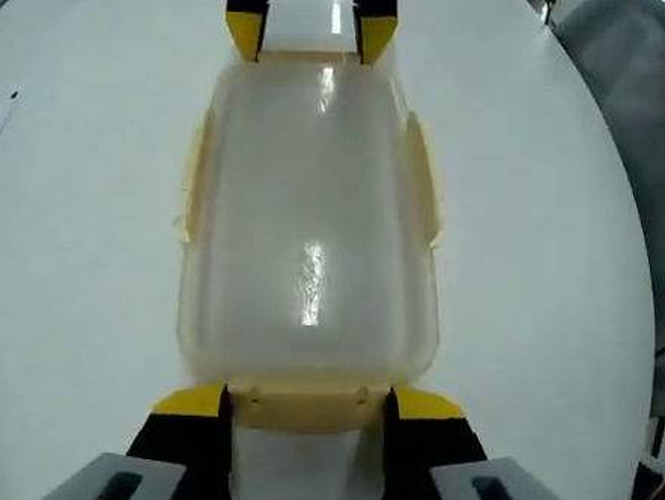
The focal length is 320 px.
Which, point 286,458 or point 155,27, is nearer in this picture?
point 286,458

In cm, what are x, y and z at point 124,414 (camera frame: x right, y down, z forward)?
(-9.9, 8.2, 11.5)

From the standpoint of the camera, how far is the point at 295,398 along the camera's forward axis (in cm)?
10.5

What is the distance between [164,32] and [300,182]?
0.206 m

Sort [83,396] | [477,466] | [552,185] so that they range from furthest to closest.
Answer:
[552,185] → [83,396] → [477,466]

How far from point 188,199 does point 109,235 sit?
0.059 metres

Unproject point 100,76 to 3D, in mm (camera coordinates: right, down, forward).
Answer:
(-186, -141, 178)

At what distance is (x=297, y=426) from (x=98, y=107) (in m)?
0.238

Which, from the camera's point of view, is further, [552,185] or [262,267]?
[552,185]

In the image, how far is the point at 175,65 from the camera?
18.2cm

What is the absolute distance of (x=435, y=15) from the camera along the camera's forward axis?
0.227m

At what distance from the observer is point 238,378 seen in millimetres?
116

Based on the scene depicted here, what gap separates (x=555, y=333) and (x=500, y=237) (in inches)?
2.62

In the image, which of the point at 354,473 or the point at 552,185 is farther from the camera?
the point at 552,185

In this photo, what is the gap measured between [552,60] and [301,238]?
33.2 cm

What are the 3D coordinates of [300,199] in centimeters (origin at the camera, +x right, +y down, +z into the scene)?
(-1.4, -2.2, 14.0)

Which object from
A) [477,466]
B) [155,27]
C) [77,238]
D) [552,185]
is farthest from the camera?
[155,27]

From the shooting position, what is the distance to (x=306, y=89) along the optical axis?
0.158 meters

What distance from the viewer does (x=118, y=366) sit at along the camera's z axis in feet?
0.399

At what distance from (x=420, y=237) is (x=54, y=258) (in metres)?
0.201

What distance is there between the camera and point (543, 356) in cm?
14.1

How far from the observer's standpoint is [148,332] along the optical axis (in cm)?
12.9

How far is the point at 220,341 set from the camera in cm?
12.0
